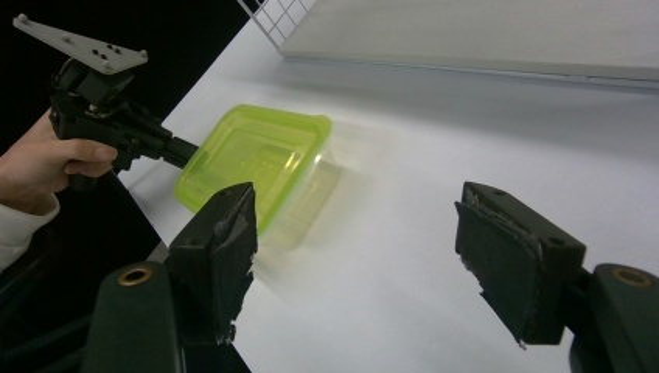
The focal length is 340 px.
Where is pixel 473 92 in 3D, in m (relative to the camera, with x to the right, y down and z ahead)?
(0.108, -0.070, 0.253)

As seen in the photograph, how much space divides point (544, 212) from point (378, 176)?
0.113 m

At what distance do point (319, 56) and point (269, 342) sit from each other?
0.299 meters

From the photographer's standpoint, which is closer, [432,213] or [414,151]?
[432,213]

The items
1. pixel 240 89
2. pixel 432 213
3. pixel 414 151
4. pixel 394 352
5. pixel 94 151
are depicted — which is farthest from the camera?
pixel 240 89

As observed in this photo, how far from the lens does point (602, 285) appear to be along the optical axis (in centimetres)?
6.3

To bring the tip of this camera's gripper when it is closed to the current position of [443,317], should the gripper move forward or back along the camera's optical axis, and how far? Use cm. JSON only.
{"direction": "forward", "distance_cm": 7.3}

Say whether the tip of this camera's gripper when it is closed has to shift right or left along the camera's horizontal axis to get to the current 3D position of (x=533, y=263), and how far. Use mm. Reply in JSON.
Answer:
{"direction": "right", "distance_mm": 34}

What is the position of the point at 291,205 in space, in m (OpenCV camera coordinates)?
(-0.033, 0.017, 0.294)

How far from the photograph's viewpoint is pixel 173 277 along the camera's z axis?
68mm

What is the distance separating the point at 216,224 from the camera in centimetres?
7.6

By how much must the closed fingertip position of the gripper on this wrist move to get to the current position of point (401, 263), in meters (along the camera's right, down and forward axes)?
(0.037, 0.043, 0.102)

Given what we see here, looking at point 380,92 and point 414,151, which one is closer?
point 414,151

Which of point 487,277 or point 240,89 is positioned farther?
point 240,89

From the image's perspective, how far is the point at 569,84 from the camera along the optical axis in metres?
0.215

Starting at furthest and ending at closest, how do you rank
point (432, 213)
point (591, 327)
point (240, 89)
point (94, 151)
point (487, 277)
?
point (240, 89) > point (94, 151) > point (432, 213) > point (487, 277) > point (591, 327)

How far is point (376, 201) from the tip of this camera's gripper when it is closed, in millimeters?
140

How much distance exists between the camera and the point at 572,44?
0.213 meters

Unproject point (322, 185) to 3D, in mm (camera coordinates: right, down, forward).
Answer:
(-5, 0, 287)

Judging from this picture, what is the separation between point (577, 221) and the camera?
17.5cm

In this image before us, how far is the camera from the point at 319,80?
0.373 metres

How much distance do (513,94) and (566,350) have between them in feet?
0.532

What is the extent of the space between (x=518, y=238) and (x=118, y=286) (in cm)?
8.3

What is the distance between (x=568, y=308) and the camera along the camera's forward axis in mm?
70

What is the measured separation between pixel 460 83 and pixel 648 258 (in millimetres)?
164

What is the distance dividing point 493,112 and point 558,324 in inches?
7.61

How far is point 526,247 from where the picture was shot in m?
0.073
